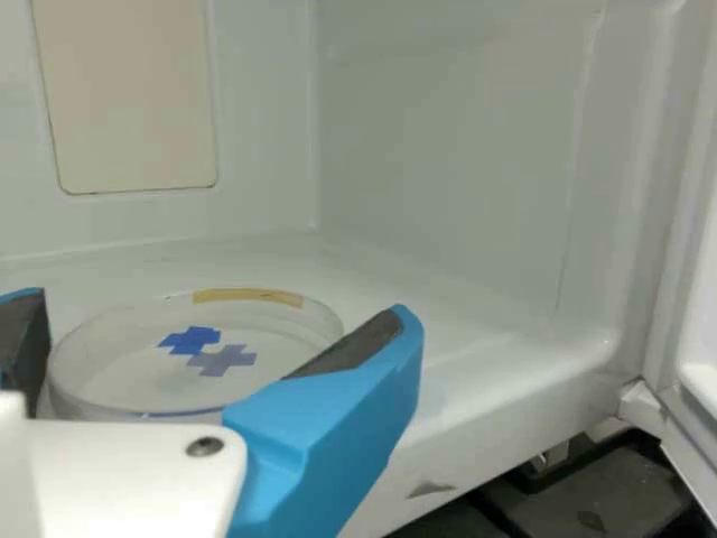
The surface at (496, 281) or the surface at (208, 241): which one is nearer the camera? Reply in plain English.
Between the surface at (208, 241) and the surface at (496, 281), the nearer to the camera turns out to be the surface at (496, 281).

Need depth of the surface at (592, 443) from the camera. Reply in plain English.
The surface at (592, 443) appears at a camera distance of 220 mm.

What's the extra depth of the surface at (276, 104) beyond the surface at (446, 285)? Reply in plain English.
The camera's distance to the surface at (276, 104) is greater than its distance to the surface at (446, 285) by 91 mm.

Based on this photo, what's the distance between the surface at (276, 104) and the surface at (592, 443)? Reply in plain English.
distance from the surface at (276, 104) to the surface at (592, 443) is roughly 306 mm

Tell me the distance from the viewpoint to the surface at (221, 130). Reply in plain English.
From the viewpoint of this photo, the surface at (221, 130) is 358 mm away.

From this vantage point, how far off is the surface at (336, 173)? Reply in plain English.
The distance between the lens and the surface at (336, 173) is 377 mm.

